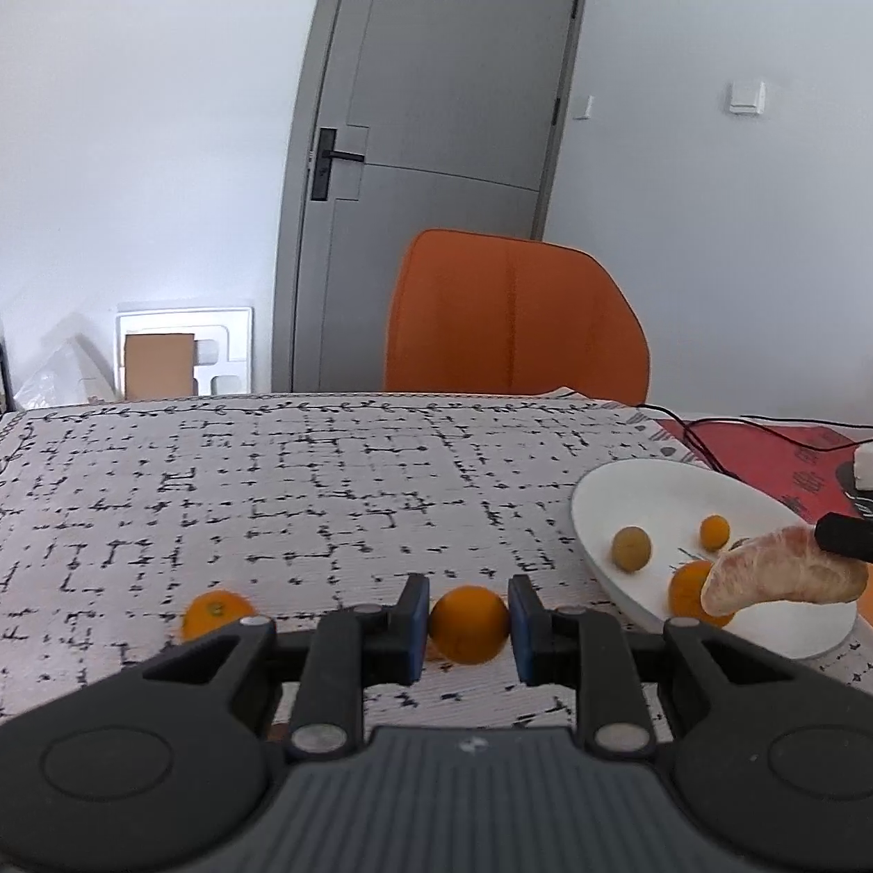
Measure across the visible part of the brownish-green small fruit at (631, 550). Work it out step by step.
True size ≈ 2.9 cm
Edges: (631, 526), (631, 573)
Size in the image = 573 - 526 = 47 px
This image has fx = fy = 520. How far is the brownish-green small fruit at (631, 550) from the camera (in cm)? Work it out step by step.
Depth = focal length · true size / size in the image = 520 · 2.9 / 47 = 32.1 cm
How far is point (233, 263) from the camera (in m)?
1.367
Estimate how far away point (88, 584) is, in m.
0.210
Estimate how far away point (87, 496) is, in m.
0.272
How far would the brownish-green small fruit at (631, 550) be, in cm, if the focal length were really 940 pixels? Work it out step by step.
Depth = focal length · true size / size in the image = 940 · 2.9 / 47 = 58.0 cm
